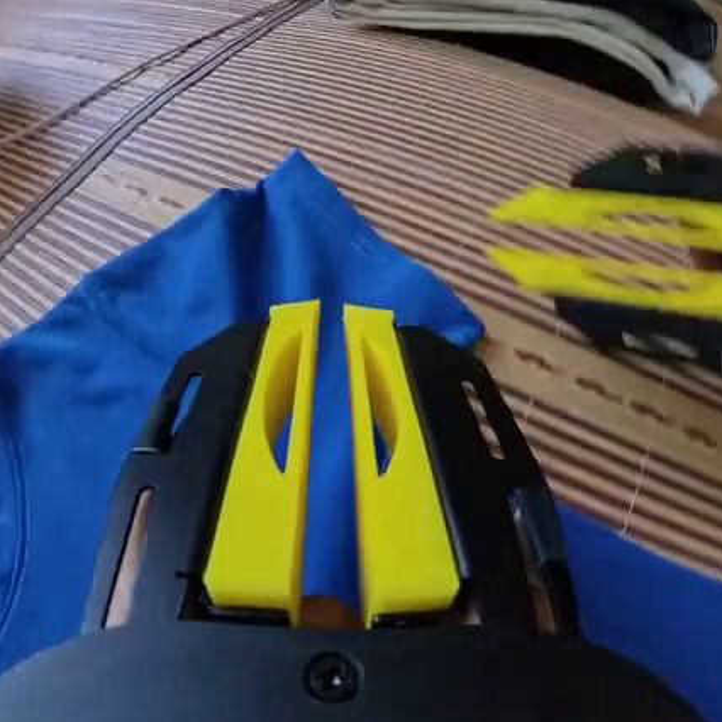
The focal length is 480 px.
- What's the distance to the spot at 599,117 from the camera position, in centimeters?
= 57.8
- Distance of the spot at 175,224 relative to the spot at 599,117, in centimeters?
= 58.3
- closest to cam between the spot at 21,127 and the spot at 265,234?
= spot at 265,234
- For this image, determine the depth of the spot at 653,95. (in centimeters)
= 59.8
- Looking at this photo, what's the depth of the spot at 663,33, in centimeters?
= 52.2
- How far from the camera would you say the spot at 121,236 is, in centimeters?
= 47.6
